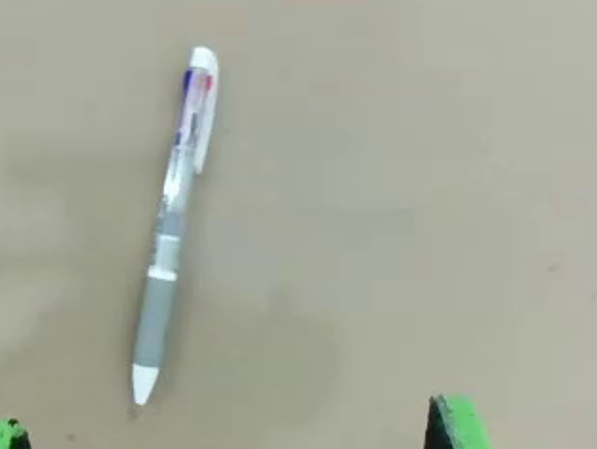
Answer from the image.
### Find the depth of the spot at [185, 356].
That's 27.1 cm.

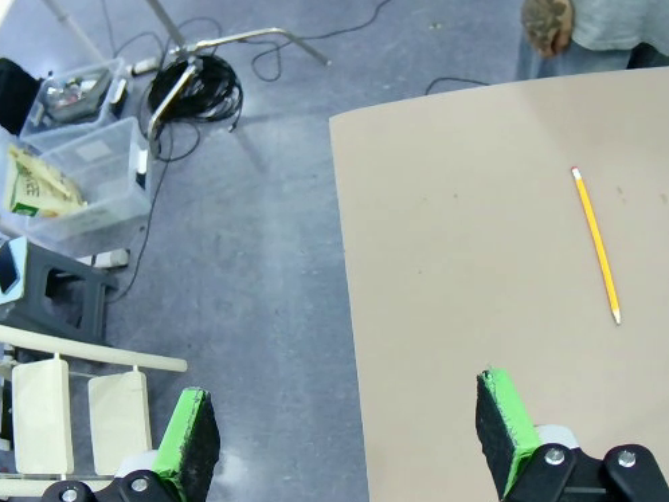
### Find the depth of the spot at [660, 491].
That's 7.4 cm.

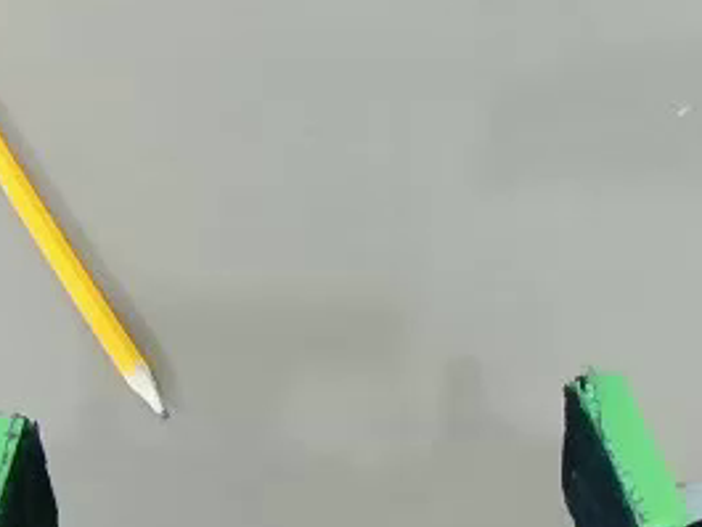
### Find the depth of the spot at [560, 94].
That's 24.6 cm.

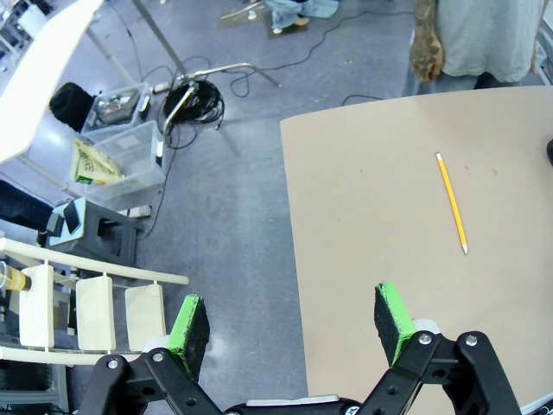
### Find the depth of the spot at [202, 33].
That's 219.4 cm.

